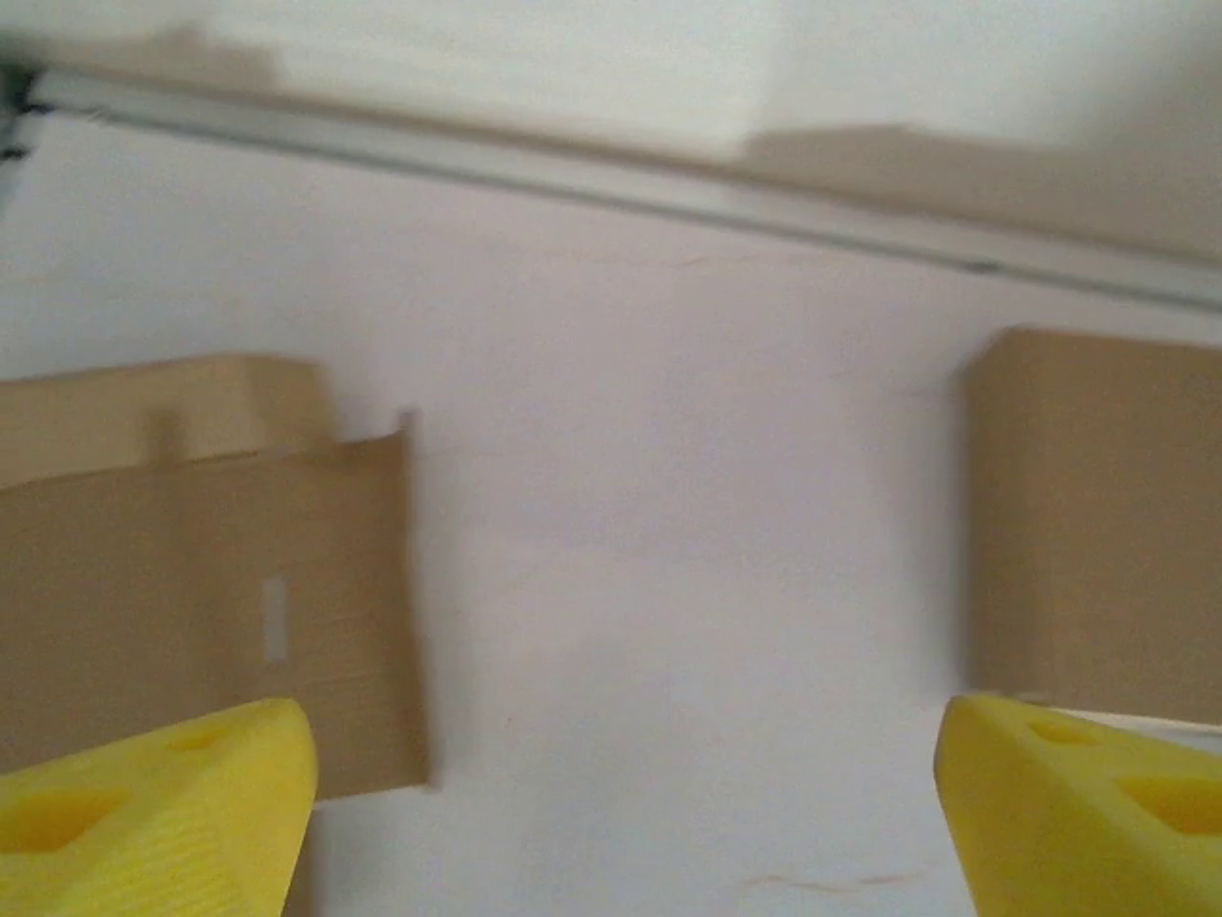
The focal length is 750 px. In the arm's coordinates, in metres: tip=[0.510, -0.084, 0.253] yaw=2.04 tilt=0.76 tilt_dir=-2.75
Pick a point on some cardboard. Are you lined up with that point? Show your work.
Cardboard: at (1093, 430)
Spot straight below the gripper: (586, 709)
Error right in the image ≈ 0.203 m
Error up in the image ≈ 0.104 m
Image right, in the arm's axes = (cos(yaw), sin(yaw)) = (cos(2.04), sin(2.04)) = (-0.452, 0.892)
Image up, in the arm's axes = (-sin(yaw), cos(yaw)) = (-0.892, -0.452)
Move = error right × image right + error up × image up = 0.203 × (-0.452, 0.892) + 0.104 × (-0.892, -0.452) = (-0.185, 0.134) m
New position = tip + move = (0.510, -0.084) + (-0.185, 0.134) = (0.325, 0.050) m
Distance to move = √((-0.185)² + 0.134²) = 0.228 m
Lined up (within 0.02 m)? 0.228 ≥ 0.02, so no
